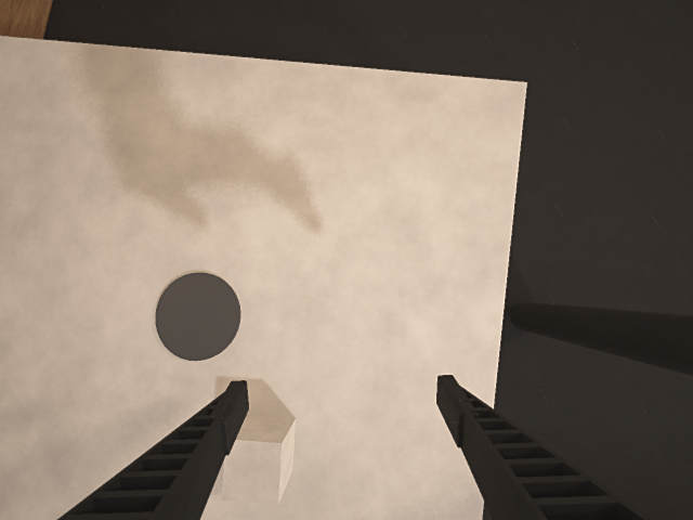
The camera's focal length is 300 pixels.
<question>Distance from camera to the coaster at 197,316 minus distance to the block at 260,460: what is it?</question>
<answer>6.5 cm</answer>
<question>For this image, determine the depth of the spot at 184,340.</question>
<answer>32.5 cm</answer>
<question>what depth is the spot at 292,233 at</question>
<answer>33.2 cm</answer>
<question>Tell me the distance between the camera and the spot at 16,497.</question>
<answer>32.5 cm</answer>
